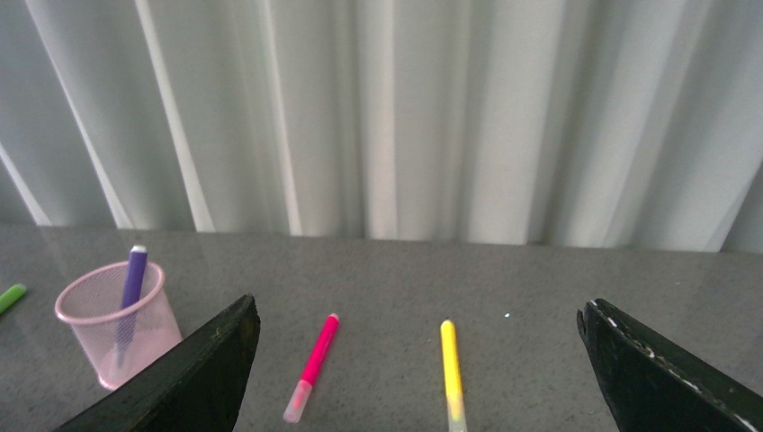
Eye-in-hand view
The pink cup lies ahead of the gripper tips, along the gripper axis, by 9.1 in.
Lining my fingers up with the pink cup takes a sideways move of 11.6 in to the left.
